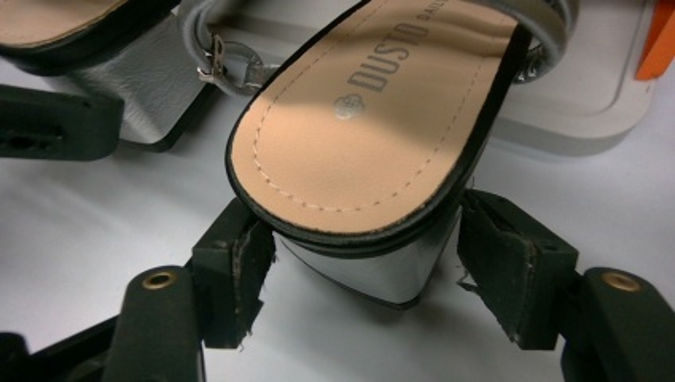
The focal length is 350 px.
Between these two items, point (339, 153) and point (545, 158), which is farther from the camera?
point (545, 158)

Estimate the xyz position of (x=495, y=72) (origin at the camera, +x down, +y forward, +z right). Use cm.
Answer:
(-2.6, 7.4, 3.4)

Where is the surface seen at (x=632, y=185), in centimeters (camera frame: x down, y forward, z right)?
(-0.2, 11.5, 9.9)

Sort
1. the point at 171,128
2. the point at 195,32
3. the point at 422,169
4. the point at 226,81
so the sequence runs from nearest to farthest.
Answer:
the point at 422,169 → the point at 195,32 → the point at 226,81 → the point at 171,128

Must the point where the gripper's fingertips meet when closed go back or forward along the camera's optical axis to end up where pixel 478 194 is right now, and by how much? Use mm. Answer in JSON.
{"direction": "back", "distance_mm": 26}

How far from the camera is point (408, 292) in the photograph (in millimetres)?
90

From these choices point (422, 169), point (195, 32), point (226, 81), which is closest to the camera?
point (422, 169)

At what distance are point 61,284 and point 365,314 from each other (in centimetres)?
12.8

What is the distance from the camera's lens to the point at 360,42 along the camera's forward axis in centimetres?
8.7

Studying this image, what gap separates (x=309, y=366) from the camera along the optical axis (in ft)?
0.368

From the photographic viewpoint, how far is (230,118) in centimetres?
16.2

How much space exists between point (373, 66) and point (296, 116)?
2.2 cm

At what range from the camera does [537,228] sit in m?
0.070

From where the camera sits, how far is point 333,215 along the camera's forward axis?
6.5 cm

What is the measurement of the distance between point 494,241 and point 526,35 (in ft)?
0.155

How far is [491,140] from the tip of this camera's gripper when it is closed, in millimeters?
60

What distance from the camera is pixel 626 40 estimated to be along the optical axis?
0.421 feet

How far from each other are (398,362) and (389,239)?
2.53 inches

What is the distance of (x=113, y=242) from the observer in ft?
0.482

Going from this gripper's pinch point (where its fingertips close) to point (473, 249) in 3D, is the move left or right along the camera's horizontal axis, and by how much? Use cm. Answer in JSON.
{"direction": "right", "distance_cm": 2.4}

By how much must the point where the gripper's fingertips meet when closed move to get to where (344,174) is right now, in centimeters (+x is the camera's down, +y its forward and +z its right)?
(-1.0, -4.3, -0.7)

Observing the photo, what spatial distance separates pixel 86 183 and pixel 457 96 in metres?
0.172

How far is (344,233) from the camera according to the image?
0.207 ft

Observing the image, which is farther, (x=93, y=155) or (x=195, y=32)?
(x=93, y=155)

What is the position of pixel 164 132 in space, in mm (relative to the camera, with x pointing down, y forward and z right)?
(-24, 143, -71)
